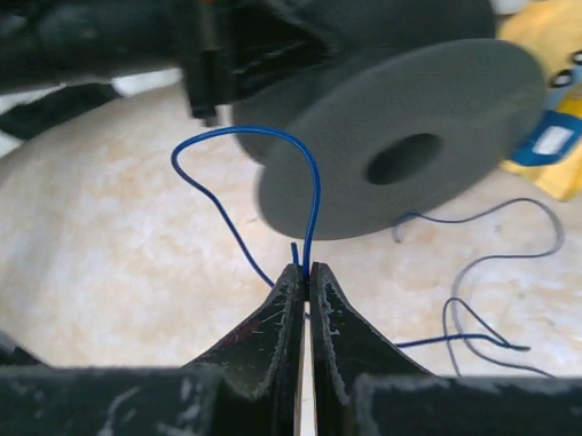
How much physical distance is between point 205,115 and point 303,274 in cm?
14.8

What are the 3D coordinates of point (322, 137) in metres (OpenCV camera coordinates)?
(0.017, -0.043, 0.267)

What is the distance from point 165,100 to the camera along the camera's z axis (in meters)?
0.54

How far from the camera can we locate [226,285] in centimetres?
48.3

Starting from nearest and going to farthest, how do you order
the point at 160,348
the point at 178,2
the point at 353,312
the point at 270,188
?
the point at 353,312 → the point at 178,2 → the point at 270,188 → the point at 160,348

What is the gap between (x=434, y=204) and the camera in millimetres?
397

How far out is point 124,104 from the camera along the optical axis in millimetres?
561

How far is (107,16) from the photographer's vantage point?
0.22m

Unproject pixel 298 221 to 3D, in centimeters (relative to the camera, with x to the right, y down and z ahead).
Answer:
(0.5, 0.2, 32.1)

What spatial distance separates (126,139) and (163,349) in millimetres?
230

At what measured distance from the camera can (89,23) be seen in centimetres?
21.6

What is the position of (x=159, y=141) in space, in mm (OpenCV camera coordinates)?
(-139, -82, 536)

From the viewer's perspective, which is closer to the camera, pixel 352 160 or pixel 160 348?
pixel 352 160

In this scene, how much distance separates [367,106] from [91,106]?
1.169ft

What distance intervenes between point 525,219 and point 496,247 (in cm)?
3.2

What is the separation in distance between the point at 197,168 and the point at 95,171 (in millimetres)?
132

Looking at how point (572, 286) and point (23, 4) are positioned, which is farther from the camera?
point (572, 286)

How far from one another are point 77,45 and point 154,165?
31.9cm

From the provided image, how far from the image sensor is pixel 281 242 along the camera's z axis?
469 millimetres

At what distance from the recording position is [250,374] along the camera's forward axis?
73 millimetres

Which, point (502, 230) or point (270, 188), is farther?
point (502, 230)

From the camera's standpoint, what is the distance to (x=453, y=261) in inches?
15.98

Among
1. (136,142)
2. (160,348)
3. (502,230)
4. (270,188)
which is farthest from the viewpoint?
(136,142)
